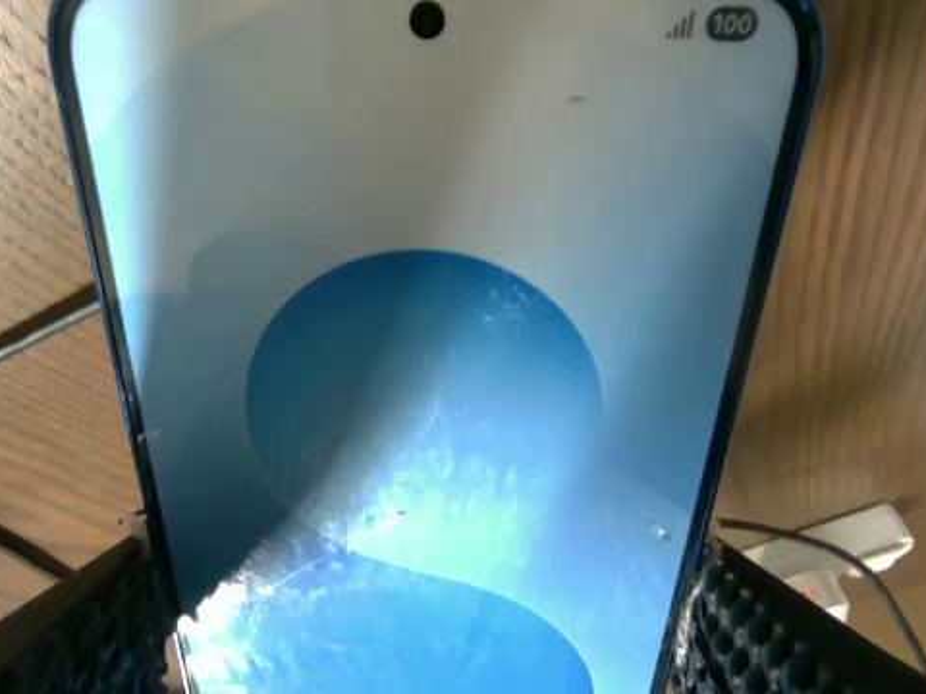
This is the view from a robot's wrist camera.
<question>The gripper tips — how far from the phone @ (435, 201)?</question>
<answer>5.8 centimetres</answer>
